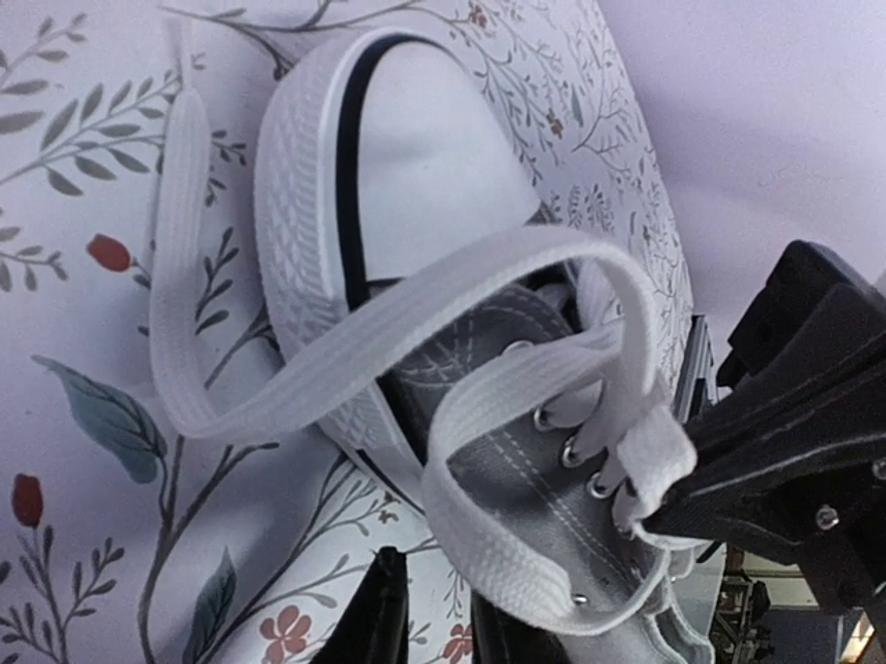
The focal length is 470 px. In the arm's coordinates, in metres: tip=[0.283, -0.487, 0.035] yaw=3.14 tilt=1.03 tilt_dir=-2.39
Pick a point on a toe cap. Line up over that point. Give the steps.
Toe cap: pixel (431, 139)
Going straight down, the gripper lands at: (351, 539)
Error right in the image ≈ -0.016 m, after correcting for the viewing angle (in raw pixels, the point is right of the landing spot)
Error up in the image ≈ 0.087 m
Image right, in the arm's axes = (cos(yaw), sin(yaw)) = (cos(3.14), sin(3.14)) = (-1.000, 0.002)
Image up, in the arm's axes = (-sin(yaw), cos(yaw)) = (-0.002, -1.000)
Move = error right · image right + error up · image up = -0.016 · (-1.000, 0.002) + 0.087 · (-0.002, -1.000) = (0.016, -0.087) m
Goal = tip + move = (0.283, -0.487) + (0.016, -0.087) = (0.299, -0.574) m
Length of the move = √(0.016² + (-0.087)²) = 0.088 m
Lined up before the move (within 0.02 m)? 0.088 ≥ 0.02, so no
